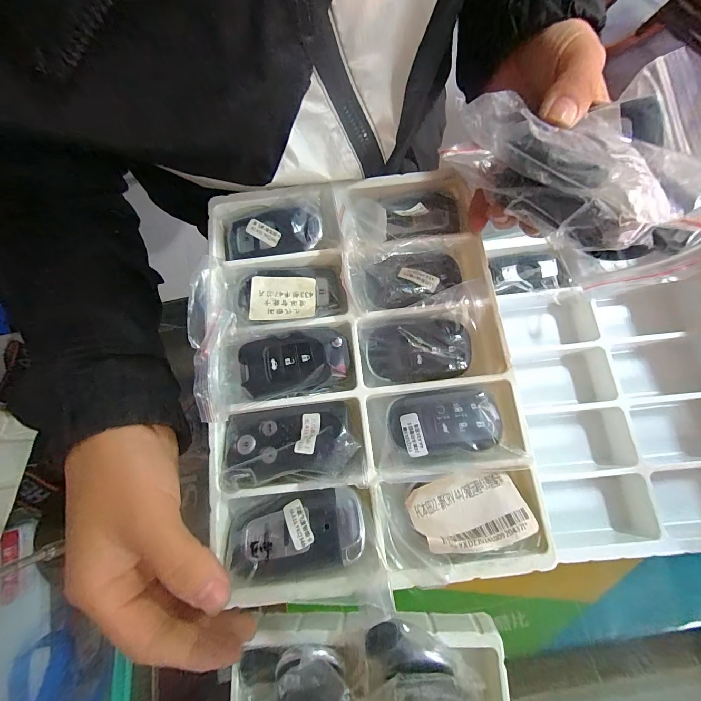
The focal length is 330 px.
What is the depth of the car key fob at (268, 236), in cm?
22.1
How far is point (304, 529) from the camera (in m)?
0.165
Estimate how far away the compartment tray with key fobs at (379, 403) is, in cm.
19.3
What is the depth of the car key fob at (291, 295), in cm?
20.7
